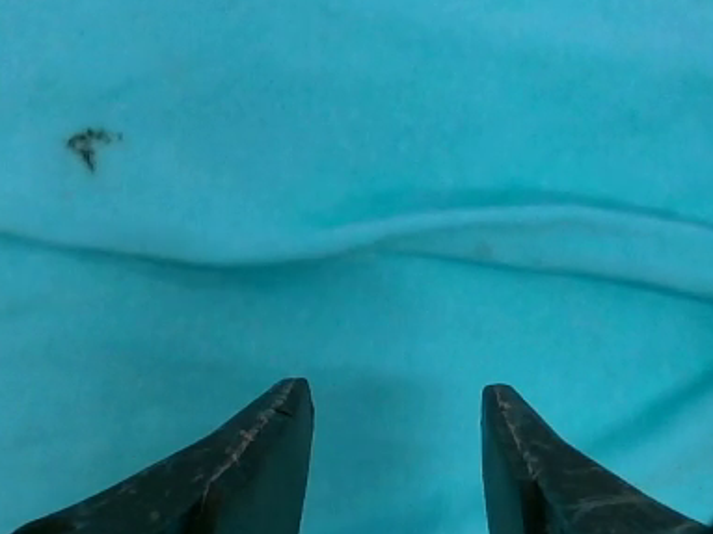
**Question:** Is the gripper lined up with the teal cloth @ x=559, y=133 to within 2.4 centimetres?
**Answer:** no

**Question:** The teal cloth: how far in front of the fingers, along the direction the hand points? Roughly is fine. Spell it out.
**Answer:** eight centimetres

